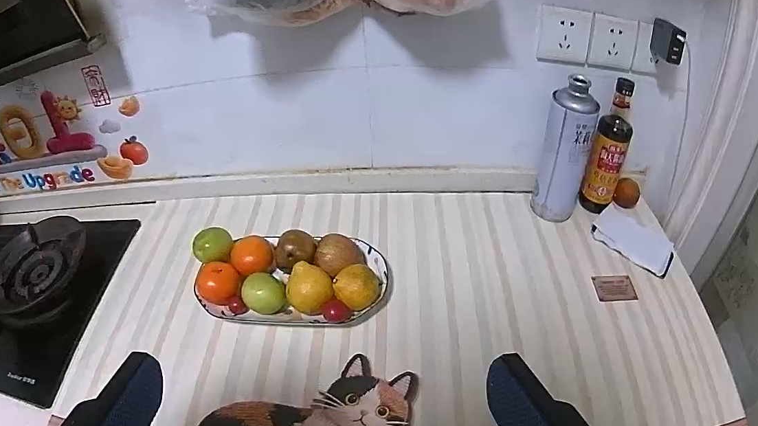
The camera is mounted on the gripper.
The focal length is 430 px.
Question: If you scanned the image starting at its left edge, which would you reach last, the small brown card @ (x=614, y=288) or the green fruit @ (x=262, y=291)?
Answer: the small brown card

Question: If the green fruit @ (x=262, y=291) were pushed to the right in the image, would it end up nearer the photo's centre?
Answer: yes

